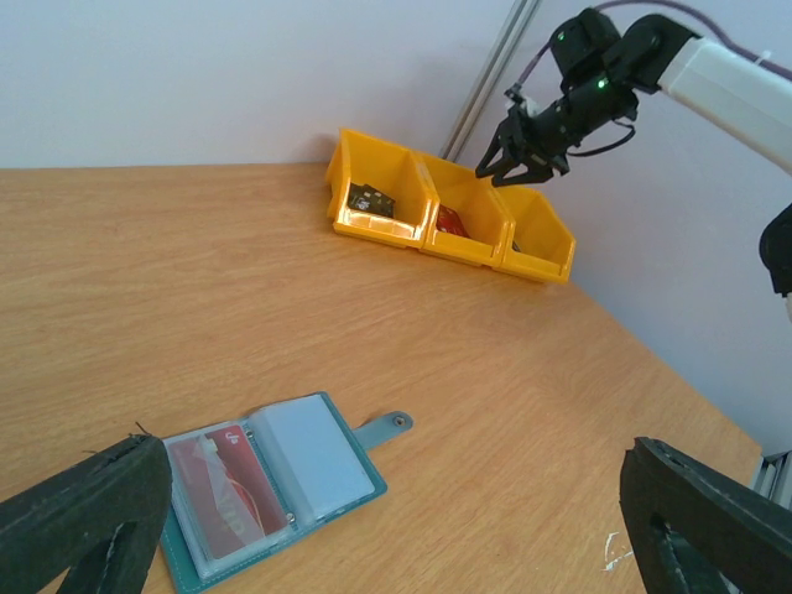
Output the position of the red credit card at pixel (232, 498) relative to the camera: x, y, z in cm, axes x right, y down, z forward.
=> (-10.8, 13.8, 32.3)
